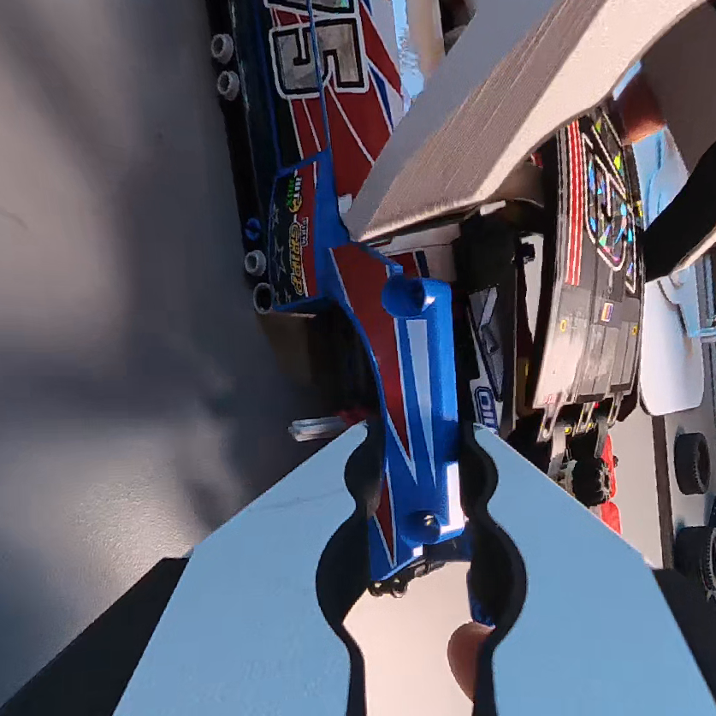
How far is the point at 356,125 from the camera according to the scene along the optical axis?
0.515 feet

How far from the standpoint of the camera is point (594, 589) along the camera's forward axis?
8.3cm

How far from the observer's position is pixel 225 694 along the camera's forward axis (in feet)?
0.234

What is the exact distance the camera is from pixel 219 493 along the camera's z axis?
0.513 feet

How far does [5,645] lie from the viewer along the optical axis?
0.116 meters

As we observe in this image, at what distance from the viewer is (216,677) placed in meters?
0.074

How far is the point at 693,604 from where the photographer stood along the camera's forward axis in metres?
0.080
